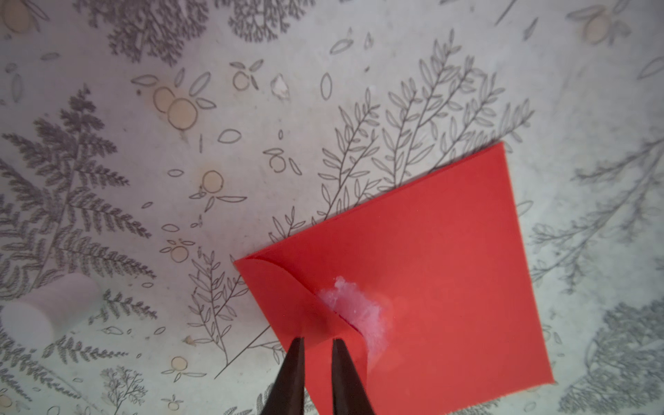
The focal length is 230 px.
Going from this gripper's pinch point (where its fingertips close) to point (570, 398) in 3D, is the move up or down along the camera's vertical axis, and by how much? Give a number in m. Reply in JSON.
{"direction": "down", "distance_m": 0.028}

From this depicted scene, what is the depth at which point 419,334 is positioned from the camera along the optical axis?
9.8 centimetres

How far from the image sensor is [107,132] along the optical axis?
8.2 cm

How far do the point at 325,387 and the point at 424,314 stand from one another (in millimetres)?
55

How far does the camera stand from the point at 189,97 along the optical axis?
0.078 m

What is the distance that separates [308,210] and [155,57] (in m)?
0.068

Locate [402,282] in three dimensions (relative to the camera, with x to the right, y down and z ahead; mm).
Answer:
(31, 25, 92)

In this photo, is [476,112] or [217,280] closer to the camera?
[476,112]

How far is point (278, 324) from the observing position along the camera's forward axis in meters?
0.100

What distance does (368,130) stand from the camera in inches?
3.09

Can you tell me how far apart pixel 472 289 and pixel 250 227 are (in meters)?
0.090

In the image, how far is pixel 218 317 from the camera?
101 millimetres

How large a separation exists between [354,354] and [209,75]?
0.115 metres

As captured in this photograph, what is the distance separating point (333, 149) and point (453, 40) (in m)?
0.047

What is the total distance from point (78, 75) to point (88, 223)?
5.1 cm

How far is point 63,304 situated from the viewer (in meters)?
0.087

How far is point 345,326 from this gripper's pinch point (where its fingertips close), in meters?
0.011

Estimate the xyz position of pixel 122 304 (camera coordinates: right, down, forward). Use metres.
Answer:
(-0.089, 0.036, 0.102)

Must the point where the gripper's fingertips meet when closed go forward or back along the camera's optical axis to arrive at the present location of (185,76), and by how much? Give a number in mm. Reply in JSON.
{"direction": "back", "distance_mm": 19}

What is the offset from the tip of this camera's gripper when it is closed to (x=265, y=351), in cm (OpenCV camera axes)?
(-2.7, 0.7, 1.0)

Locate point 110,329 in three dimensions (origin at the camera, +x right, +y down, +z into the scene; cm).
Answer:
(-9.8, 4.9, 10.6)

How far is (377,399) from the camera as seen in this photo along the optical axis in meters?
0.109

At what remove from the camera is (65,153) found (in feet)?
0.279

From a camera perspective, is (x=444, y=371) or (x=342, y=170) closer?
(x=342, y=170)
